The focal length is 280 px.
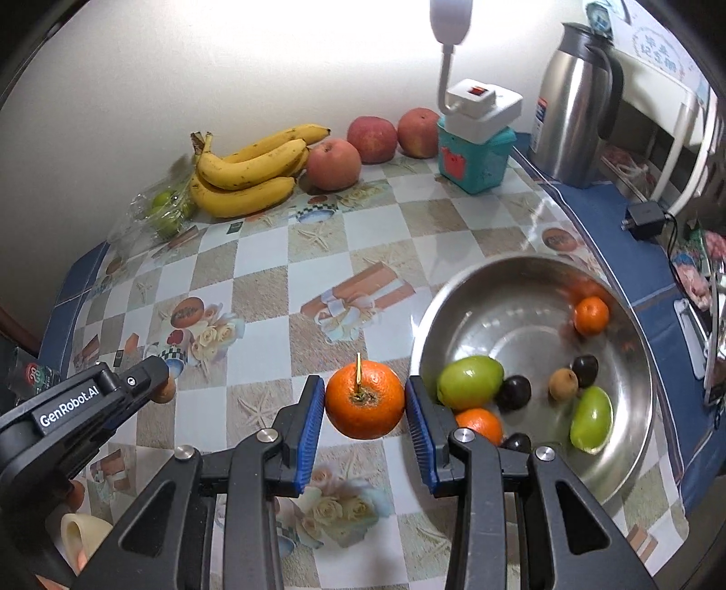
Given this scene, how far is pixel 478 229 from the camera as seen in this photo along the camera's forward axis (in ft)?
0.900

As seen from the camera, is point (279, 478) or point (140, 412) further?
point (140, 412)

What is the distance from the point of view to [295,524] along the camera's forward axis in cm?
16.0

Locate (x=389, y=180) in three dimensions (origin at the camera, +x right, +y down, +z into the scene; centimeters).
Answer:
(3.7, -17.3, 33.5)

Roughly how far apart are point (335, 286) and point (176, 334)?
0.188m

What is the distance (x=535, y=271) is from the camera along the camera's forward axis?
0.217m

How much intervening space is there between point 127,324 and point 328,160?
13.51 inches

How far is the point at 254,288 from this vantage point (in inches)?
10.74

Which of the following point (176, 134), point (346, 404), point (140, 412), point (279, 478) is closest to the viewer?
point (279, 478)

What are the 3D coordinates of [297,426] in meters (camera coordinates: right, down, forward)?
(-0.021, 0.037, 0.083)

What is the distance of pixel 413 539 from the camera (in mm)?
147

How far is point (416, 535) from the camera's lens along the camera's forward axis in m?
0.148

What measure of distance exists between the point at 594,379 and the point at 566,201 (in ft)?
0.849

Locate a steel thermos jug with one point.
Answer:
(574, 100)

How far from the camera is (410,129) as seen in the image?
32.3 cm

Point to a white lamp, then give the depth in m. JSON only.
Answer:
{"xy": [484, 117], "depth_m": 0.204}

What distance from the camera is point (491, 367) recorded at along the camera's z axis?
17.3cm

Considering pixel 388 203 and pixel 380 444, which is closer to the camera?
pixel 380 444

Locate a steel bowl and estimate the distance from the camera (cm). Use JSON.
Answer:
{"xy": [477, 291], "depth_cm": 21.9}

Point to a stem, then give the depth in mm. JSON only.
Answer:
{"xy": [359, 377], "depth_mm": 114}

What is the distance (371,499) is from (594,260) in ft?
1.097
